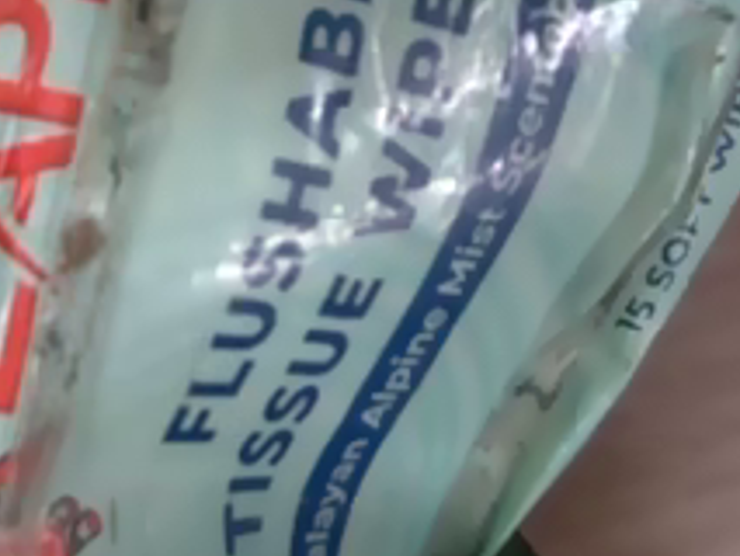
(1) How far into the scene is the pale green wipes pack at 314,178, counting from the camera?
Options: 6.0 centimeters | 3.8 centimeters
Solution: 6.0 centimeters
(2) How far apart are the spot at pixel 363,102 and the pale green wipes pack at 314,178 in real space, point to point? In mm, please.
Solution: 5 millimeters
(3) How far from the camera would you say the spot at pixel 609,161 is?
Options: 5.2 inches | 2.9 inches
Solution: 2.9 inches
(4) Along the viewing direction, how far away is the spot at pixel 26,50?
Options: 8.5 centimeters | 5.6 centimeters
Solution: 5.6 centimeters
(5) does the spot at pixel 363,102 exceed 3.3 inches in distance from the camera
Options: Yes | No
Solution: No
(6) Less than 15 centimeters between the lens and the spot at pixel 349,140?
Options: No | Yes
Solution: Yes
